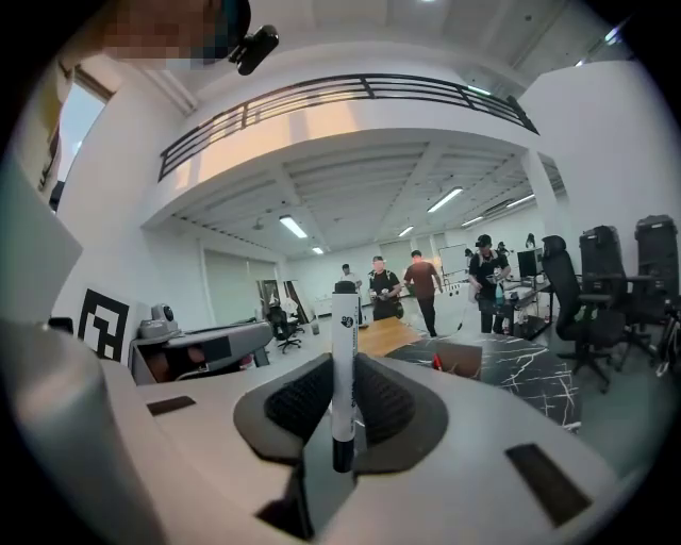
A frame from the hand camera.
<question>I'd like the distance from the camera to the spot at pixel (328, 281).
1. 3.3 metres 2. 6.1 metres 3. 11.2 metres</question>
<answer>2</answer>
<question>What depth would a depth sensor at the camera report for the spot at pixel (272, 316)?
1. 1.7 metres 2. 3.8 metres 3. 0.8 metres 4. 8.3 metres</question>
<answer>2</answer>
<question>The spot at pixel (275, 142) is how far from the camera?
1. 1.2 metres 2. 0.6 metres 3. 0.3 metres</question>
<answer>1</answer>
